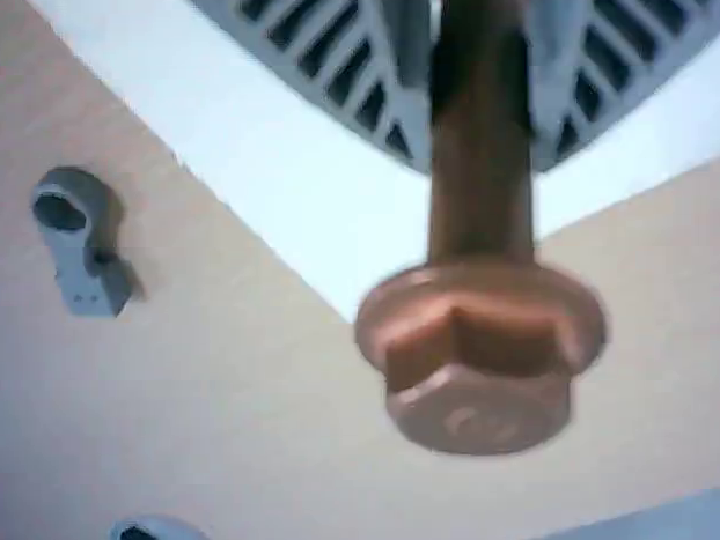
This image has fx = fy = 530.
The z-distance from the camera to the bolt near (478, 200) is 12.2 cm.
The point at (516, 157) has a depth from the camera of 13.1 cm.
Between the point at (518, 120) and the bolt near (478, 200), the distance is 3.1 cm.
